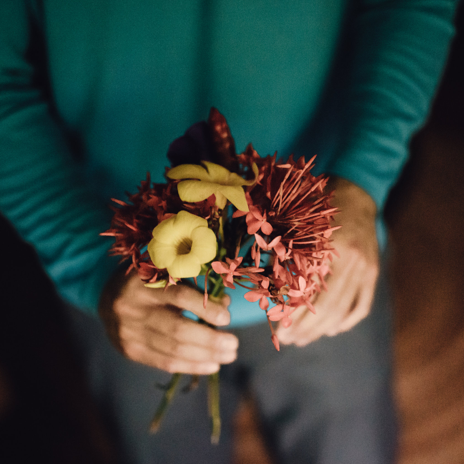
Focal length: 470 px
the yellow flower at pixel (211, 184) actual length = 5.8 cm
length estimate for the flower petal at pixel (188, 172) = 2.9 cm
